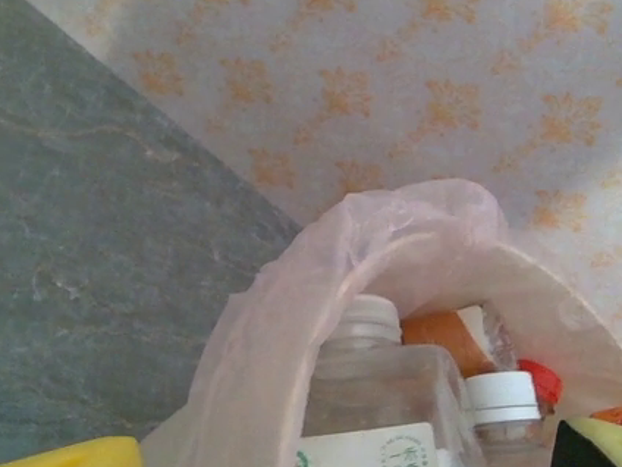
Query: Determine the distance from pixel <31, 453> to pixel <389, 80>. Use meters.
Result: Straight line: 0.389 m.
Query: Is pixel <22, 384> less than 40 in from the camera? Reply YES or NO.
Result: YES
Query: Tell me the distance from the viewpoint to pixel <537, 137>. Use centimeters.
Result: Maybe 48.0 cm.
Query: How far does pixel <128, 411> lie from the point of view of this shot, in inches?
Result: Roughly 17.2 in from the viewpoint.
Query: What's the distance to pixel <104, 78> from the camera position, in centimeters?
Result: About 57.3 cm.
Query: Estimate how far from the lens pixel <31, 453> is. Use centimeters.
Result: Looks like 38.8 cm.
